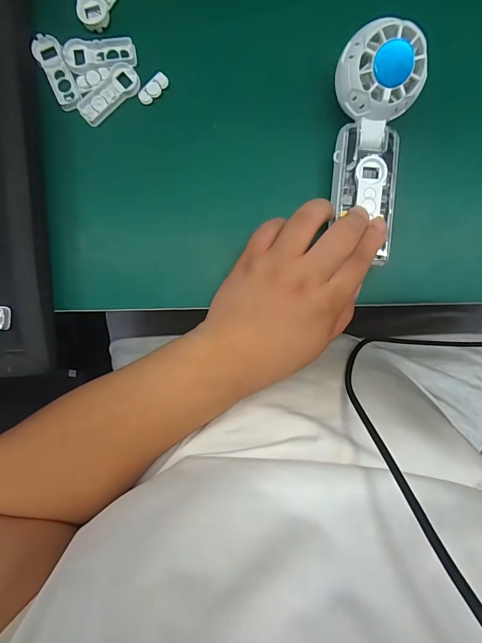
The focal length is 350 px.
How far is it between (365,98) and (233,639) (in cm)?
33.3

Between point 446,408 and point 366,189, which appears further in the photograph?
point 446,408

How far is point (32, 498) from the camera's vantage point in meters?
0.246

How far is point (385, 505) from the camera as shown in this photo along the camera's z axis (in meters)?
0.218

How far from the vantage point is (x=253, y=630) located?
0.155 meters

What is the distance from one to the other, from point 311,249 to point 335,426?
137 millimetres

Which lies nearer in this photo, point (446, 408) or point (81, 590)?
point (81, 590)

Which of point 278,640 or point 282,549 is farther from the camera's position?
point 282,549

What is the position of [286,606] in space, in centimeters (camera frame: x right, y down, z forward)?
(2.2, 13.5, 16.6)

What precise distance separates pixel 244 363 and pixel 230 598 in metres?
0.134

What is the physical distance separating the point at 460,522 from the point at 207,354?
0.193 m

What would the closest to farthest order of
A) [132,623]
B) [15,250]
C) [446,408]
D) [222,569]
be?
[132,623], [222,569], [15,250], [446,408]

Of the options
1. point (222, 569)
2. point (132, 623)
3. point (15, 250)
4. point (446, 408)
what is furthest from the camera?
point (446, 408)

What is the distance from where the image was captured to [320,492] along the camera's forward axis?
218mm

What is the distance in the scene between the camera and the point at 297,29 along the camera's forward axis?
1.156 feet

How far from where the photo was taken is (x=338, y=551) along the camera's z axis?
0.632 feet

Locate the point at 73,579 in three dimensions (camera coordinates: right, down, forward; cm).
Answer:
(-8.6, 13.1, 17.8)

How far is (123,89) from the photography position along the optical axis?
0.287 m

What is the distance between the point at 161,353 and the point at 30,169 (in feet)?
0.565

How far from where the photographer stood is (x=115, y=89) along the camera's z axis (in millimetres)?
286

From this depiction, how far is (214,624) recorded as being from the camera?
15.4 centimetres

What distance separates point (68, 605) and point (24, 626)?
0.018m

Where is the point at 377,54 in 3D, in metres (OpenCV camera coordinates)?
(0.094, -0.184, 0.241)
